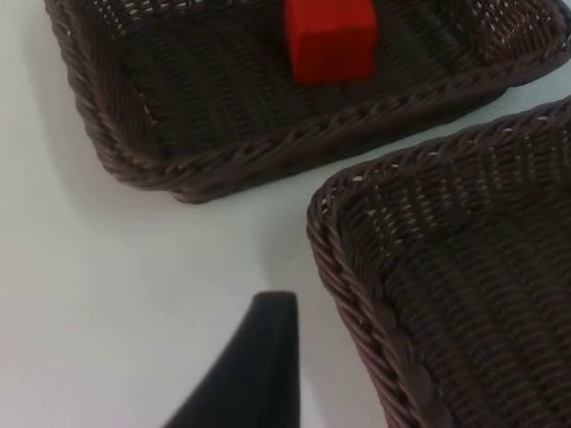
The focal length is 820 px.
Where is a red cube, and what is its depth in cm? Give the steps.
Position in the image: (332, 24)
Edge pixels: (285, 30), (376, 23)
Size in the image = √((376 - 285)² + (30 - 23)²) = 91 px
Actual size ≈ 5.6 cm
Depth = focal length × actual size / size in the image = 820 × 5.6 / 91 = 50.5 cm
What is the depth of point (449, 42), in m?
0.555
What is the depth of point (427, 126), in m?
0.501
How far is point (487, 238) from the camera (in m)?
0.466
